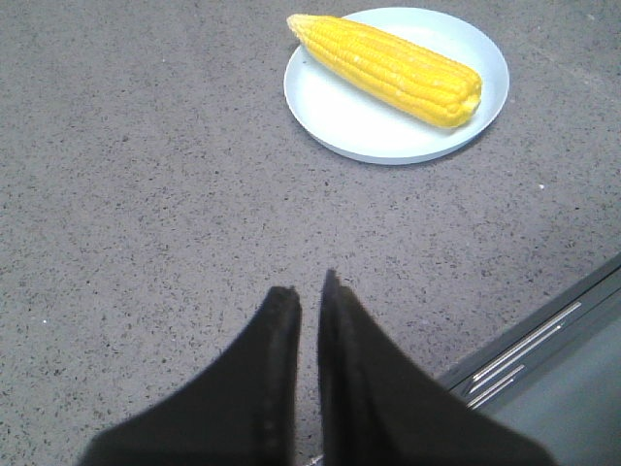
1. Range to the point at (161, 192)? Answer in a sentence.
The range from the camera to the point at (161, 192) is 37.4 cm.
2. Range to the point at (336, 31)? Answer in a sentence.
The range from the camera to the point at (336, 31) is 39.0 cm.
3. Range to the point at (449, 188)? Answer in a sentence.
The range from the camera to the point at (449, 188) is 35.1 cm.
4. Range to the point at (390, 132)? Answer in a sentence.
The range from the camera to the point at (390, 132) is 38.1 cm.
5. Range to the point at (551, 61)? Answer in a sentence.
The range from the camera to the point at (551, 61) is 41.6 cm.
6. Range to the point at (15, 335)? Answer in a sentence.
The range from the camera to the point at (15, 335) is 31.6 cm.
